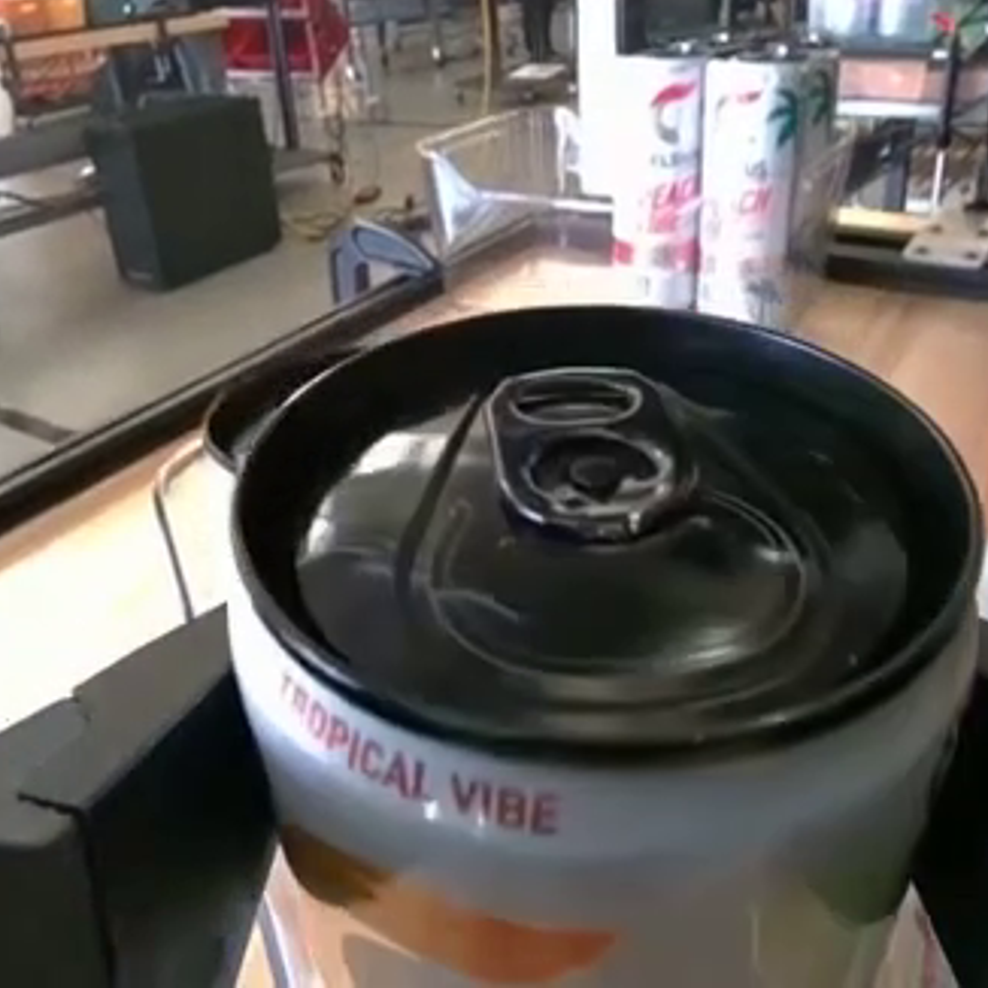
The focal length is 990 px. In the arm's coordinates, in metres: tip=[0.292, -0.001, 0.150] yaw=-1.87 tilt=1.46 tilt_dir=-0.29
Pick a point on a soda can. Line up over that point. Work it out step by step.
Soda can: pixel (592, 516)
Going straight down, the gripper lands at: (592, 622)
Gap right in the picture ≈ -0.001 m
Gap up in the picture ≈ -0.021 m (as if seen from straight overhead; perspective puts the point's pixel above the landing spot)
Picture right, in the arm's axes = (cos(yaw), sin(yaw)) = (cos(-1.87), sin(-1.87)) = (-0.295, -0.956)
Picture up, in the arm's axes = (-sin(yaw), cos(yaw)) = (0.956, -0.295)
Move = gap right × picture right + gap up × picture up = -0.001 × (-0.295, -0.956) + (-0.021) × (0.956, -0.295) = (-0.020, 0.007) m
Goal = tip + move = (0.292, -0.001) + (-0.020, 0.007) = (0.272, 0.006) m
Distance to move = √((-0.020)² + 0.007²) = 0.021 m
Lined up already (within 0.02 m)? 0.021 ≥ 0.02, so no
